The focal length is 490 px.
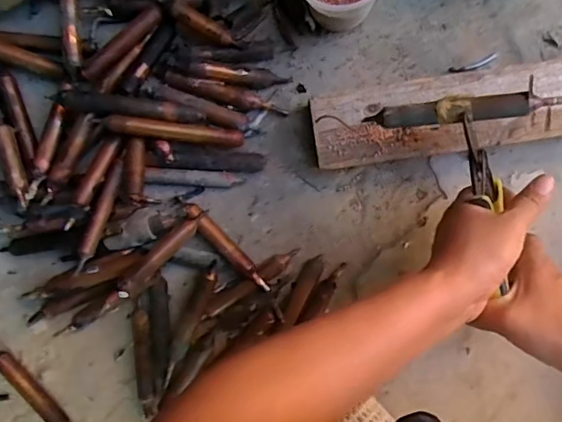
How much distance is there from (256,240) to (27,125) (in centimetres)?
26.2

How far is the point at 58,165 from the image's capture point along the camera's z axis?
18.86 inches

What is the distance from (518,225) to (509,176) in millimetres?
157

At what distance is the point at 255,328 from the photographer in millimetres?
506

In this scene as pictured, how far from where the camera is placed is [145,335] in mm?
508

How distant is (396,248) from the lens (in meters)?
0.511

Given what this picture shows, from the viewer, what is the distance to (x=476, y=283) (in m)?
0.347

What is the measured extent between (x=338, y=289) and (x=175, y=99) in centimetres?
25.6

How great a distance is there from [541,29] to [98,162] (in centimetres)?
46.2

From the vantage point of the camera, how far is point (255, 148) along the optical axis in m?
0.516

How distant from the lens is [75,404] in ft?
1.720

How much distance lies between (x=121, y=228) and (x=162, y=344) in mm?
130

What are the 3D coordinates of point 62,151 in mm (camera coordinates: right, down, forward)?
(-220, -60, 494)

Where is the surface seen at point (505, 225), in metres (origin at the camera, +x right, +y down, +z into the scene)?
(0.166, 0.011, 0.362)

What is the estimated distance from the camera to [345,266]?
0.510 meters

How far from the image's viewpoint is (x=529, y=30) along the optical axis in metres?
0.489

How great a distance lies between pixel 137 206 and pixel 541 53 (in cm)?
43.5

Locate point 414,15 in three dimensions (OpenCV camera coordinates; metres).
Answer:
(0.136, -0.199, 0.500)
